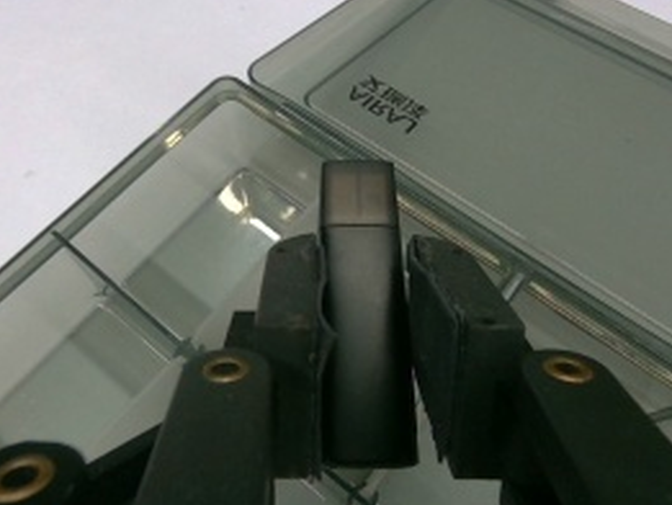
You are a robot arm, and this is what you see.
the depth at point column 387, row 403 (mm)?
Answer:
84 mm
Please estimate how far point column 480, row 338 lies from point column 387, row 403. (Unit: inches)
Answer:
0.8 in
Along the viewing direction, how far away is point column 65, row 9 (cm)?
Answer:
22.8 cm
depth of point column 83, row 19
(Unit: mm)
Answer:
225 mm
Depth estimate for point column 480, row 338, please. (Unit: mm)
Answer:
70 mm
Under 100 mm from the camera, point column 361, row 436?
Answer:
yes
